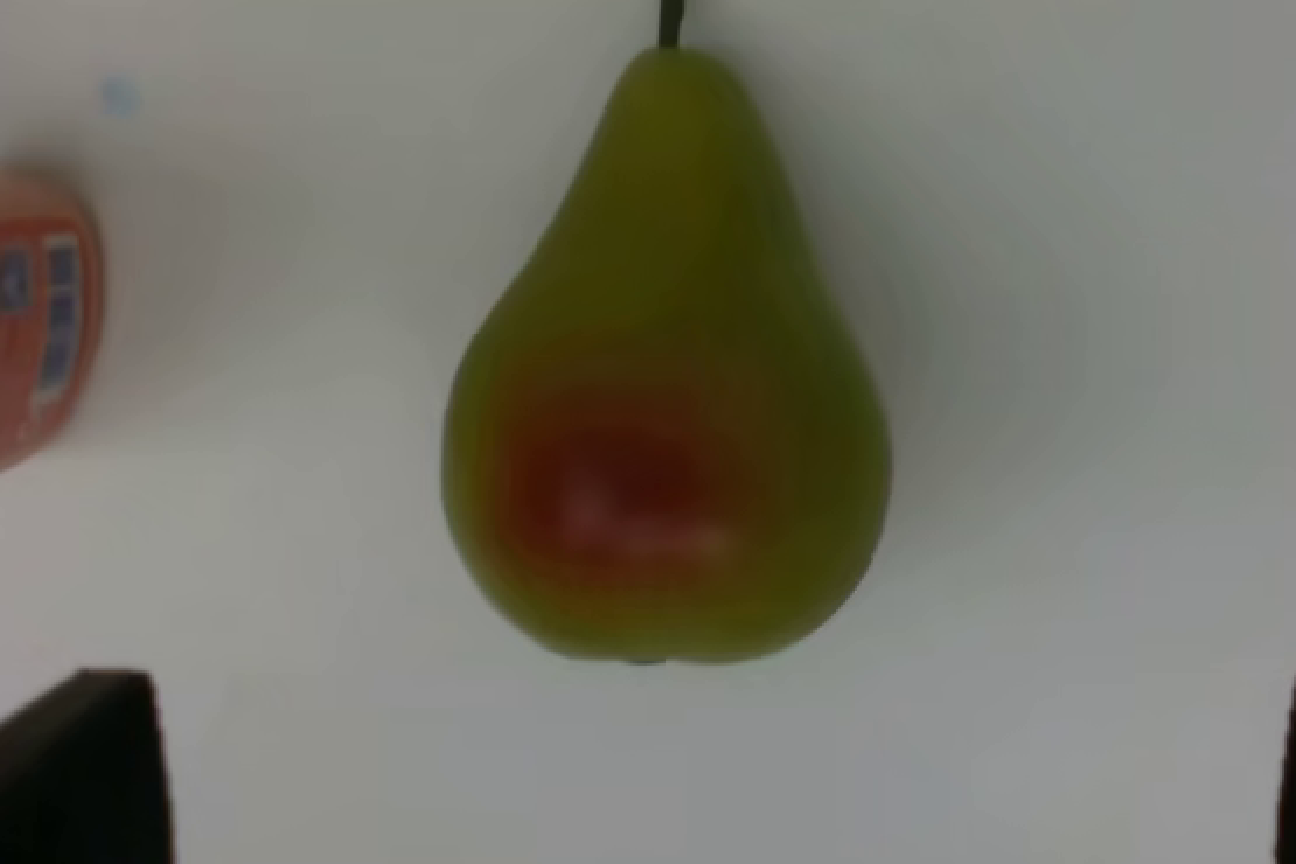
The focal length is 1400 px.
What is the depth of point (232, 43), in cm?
26.1
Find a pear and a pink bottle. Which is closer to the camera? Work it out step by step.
Pear: pixel (664, 398), depth ~ 19.8 cm
Pink bottle: pixel (12, 325), depth ~ 23.9 cm
Comparison: 19.8 < 23.9
Answer: pear
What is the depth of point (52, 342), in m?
0.25
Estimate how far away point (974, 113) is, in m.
0.25
